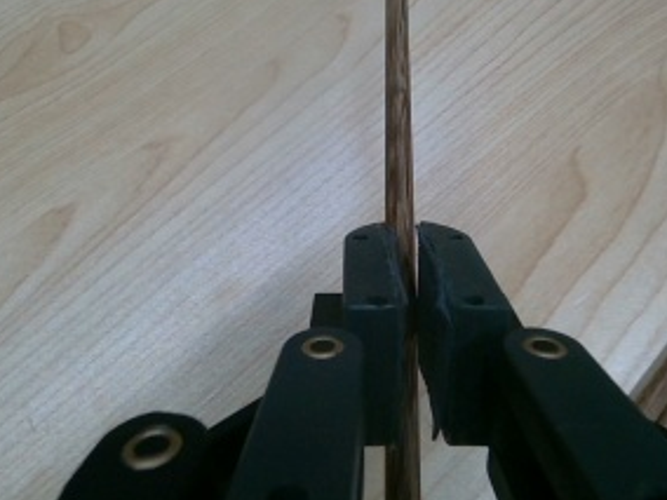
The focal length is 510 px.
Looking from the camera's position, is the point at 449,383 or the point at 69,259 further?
the point at 69,259

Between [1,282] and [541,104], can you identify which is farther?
[541,104]

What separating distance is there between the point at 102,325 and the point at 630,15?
0.712 feet

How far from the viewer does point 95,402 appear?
0.14m

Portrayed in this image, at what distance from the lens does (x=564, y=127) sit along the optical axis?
0.17 meters

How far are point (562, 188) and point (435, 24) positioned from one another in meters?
0.08

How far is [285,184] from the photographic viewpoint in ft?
0.53

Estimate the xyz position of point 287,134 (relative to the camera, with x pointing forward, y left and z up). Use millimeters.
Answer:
(168, 15, 38)

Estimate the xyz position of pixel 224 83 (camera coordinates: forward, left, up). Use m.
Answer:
(0.176, 0.038, 0.058)

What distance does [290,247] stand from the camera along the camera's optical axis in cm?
15.4

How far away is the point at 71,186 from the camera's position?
161 mm

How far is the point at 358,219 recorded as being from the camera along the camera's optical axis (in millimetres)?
158

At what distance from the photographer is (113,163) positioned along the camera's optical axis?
0.537 feet

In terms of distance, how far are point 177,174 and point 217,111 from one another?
2.6 cm

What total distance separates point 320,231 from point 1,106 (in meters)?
0.12

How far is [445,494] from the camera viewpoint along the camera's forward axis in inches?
5.06

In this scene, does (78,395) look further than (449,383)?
Yes

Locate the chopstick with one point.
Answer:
[395, 97]
